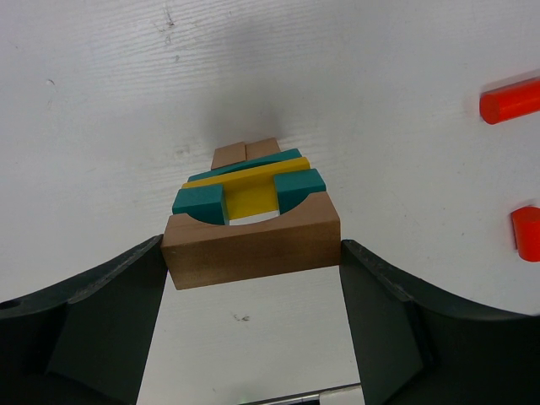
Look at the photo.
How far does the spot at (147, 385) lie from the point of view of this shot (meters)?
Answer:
~0.379 meters
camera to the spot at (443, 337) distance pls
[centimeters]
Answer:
~6.2 centimeters
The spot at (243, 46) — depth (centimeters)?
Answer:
~23.3 centimeters
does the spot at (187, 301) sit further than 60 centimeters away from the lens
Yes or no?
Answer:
No
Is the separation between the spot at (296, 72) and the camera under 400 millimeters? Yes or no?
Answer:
Yes
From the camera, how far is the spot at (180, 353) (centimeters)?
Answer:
~36.0 centimeters
